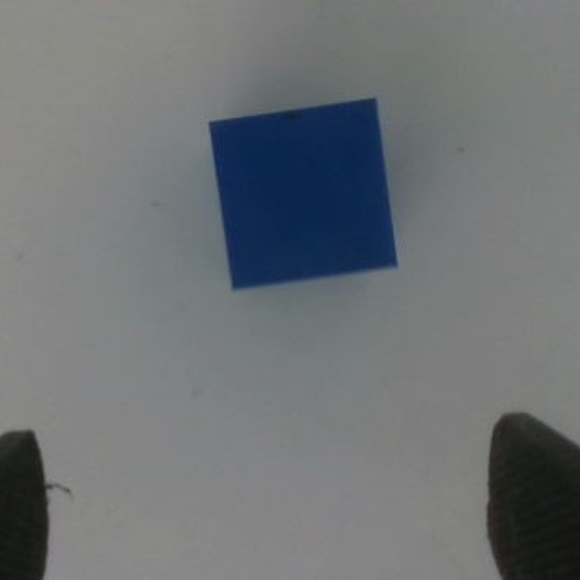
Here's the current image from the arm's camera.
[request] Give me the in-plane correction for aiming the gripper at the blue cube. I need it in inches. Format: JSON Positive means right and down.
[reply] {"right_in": 0.4, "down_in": -1.1}
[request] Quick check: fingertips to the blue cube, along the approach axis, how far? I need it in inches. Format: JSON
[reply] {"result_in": 4.6}
